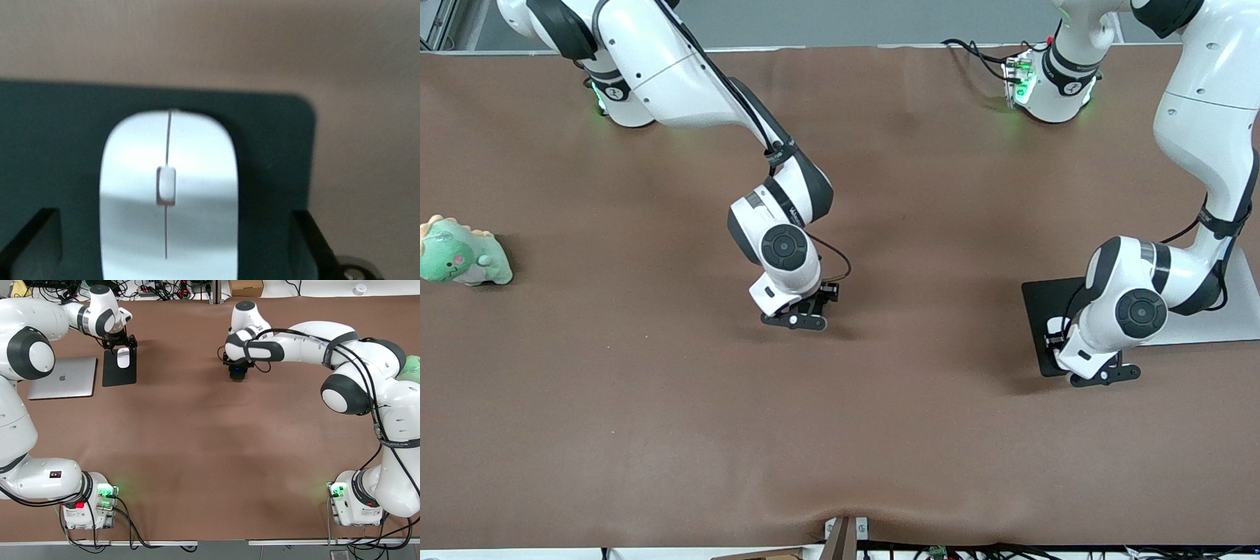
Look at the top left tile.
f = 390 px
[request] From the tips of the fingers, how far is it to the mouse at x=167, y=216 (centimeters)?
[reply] About 1.3 cm.
